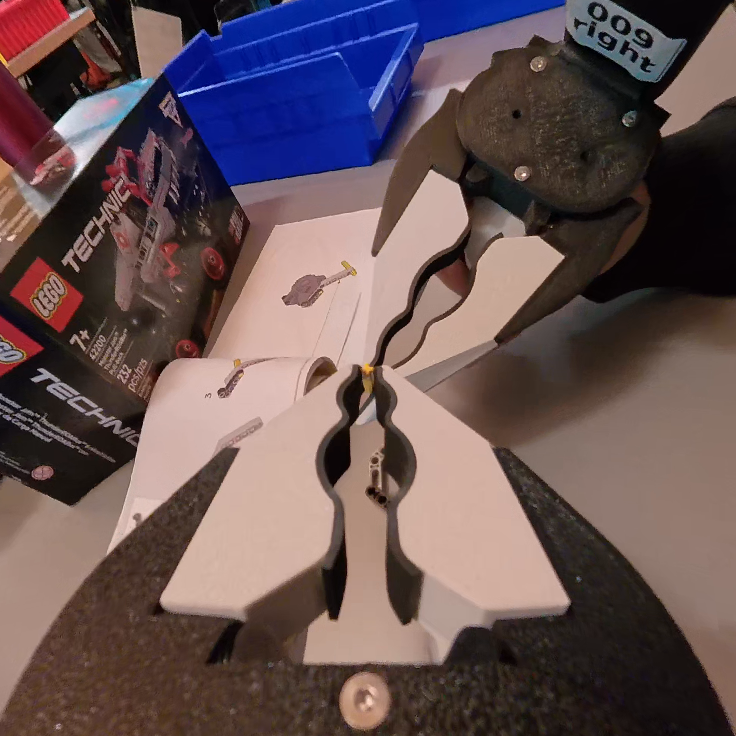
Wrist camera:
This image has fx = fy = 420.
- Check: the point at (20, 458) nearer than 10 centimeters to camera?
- no
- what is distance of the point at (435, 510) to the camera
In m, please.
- about 0.078 meters
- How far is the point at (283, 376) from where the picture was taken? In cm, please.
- about 25.7 centimeters
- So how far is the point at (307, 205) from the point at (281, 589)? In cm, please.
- about 44.9 centimeters
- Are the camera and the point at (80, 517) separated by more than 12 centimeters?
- yes
